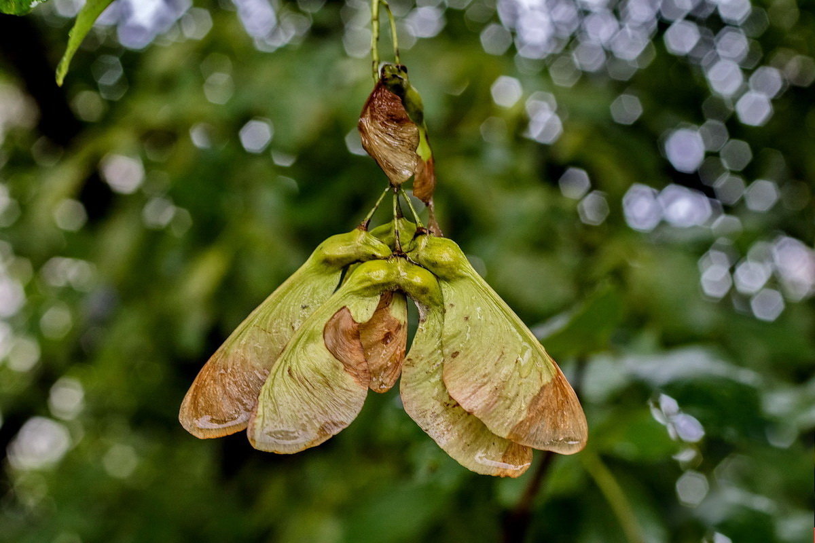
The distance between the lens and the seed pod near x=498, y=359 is 151 mm.
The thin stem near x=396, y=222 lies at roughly 156 mm from the camera.
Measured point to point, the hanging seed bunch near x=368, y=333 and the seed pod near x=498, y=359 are 18 mm apart.
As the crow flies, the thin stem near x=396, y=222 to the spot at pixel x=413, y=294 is 11 mm.
